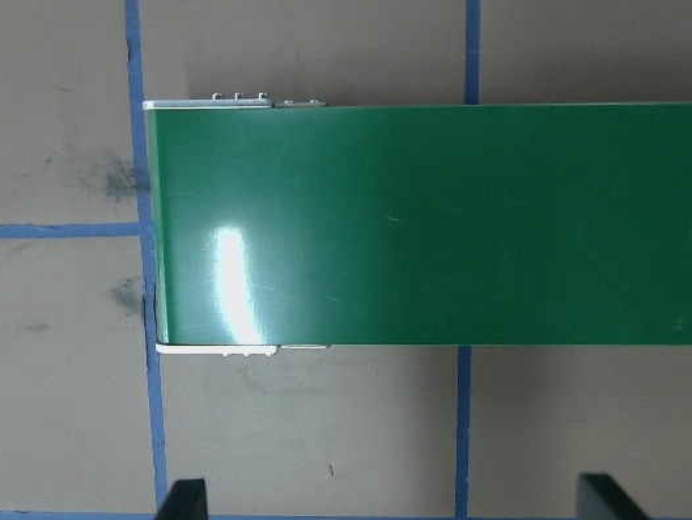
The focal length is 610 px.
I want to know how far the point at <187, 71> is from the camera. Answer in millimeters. about 440 millimetres
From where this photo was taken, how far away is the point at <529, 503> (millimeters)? about 478 millimetres
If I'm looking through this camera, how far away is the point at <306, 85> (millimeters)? about 439 millimetres
